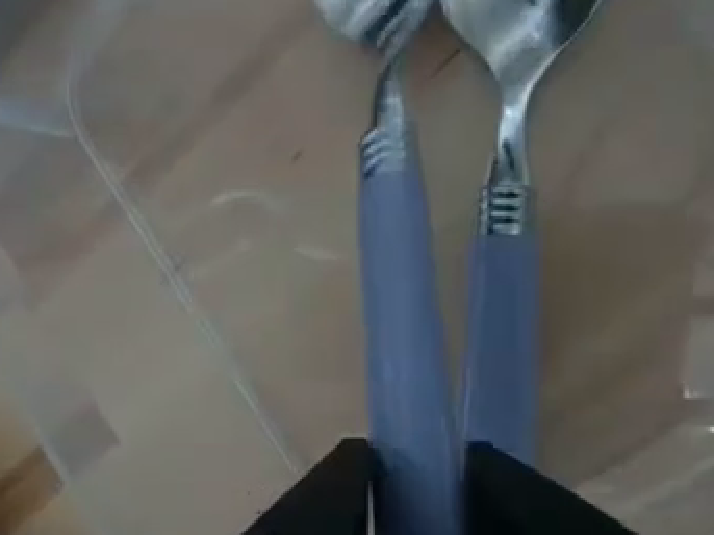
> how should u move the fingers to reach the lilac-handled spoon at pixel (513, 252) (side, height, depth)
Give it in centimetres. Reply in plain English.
Relative to the gripper's fingertips, the lilac-handled spoon at pixel (513, 252) is positioned 1.7 centimeters to the right, 3.2 centimeters up and 2.8 centimeters forward.
